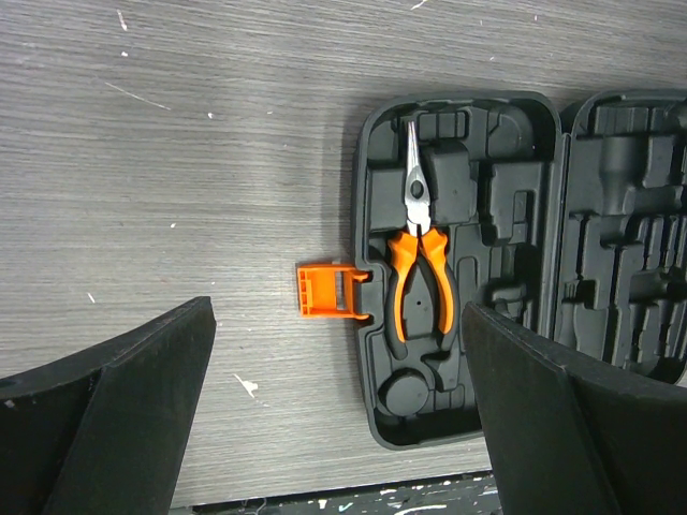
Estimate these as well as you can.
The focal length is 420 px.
Of the two sideways gaps around the case near <559, 209>, is the gap to the left border the smaller one? -> no
If the pliers near <421, 235> were moved to the opposite side of the gripper, would it then be to the left of the gripper from the camera's view? -> yes
